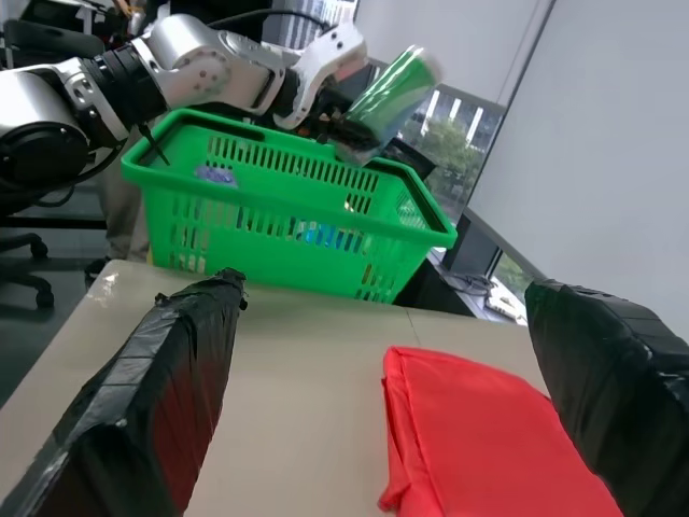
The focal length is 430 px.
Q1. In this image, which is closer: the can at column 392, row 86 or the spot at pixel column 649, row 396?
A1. the spot at pixel column 649, row 396

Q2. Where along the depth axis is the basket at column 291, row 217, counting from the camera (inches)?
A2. 19.1in

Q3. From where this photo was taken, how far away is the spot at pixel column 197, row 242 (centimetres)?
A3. 50.3cm

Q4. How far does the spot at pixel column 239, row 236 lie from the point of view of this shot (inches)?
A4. 19.7in

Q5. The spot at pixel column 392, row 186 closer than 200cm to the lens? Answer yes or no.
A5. yes

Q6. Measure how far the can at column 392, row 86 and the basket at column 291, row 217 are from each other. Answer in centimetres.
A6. 17.9cm

